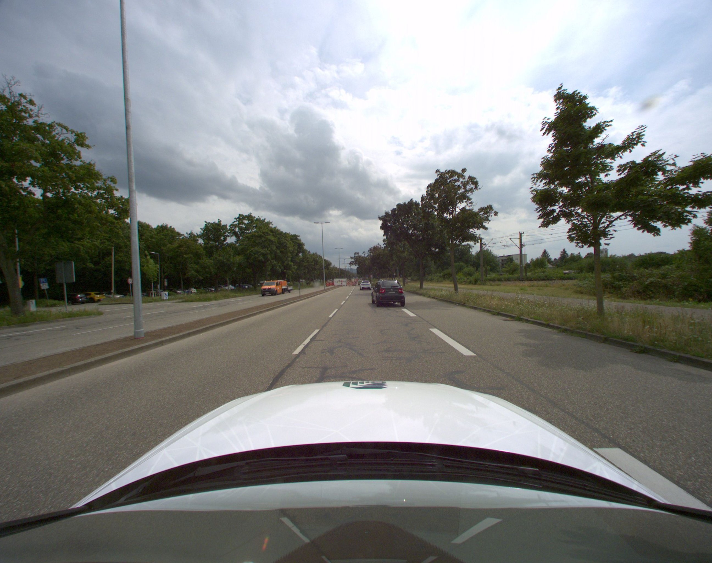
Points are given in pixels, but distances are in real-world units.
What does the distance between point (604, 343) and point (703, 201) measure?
14.9ft

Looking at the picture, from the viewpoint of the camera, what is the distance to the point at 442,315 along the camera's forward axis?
37.1ft

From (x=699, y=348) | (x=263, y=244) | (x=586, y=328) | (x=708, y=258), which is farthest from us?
(x=263, y=244)

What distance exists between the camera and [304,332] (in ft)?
25.8

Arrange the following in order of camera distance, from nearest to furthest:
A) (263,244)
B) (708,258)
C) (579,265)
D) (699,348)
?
(699,348) → (708,258) → (263,244) → (579,265)

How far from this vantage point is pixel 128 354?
5.53 metres

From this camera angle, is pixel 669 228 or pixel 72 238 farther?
pixel 72 238

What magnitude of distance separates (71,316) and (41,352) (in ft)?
44.0

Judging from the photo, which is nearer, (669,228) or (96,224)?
(669,228)

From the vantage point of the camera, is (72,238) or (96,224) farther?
(96,224)

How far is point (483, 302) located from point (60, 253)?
49466 millimetres

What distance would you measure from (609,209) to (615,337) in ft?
11.2

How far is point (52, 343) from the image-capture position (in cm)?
758

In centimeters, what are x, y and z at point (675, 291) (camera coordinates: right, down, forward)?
(1947, 72, 1648)

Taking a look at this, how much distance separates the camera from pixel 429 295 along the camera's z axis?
23.7 meters

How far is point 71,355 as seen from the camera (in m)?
5.21

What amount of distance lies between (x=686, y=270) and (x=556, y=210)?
1529 cm

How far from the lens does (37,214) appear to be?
16.7 meters

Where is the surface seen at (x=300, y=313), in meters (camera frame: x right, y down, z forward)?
(-2.90, 1.58, 12.79)

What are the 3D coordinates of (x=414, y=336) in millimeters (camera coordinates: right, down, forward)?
(1432, 1479, 7106)

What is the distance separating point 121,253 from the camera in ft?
138

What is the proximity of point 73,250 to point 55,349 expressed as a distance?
39536mm

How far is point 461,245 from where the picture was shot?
20.1 m
